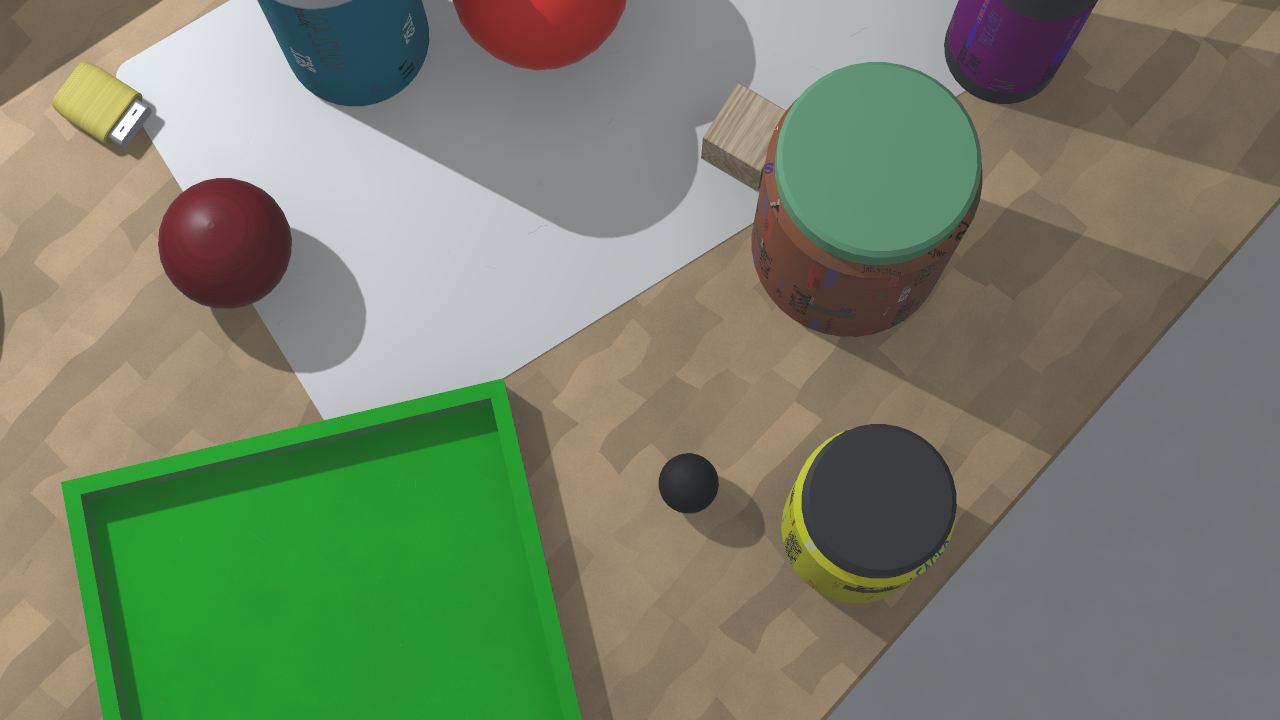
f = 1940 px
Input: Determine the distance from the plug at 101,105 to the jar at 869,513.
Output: About 0.393 metres, straight-line.
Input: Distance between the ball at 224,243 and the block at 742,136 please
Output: I'd say 0.227 metres.
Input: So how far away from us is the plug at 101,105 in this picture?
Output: Depth: 0.871 metres.
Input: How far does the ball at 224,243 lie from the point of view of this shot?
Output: It's roughly 0.813 metres from the lens.
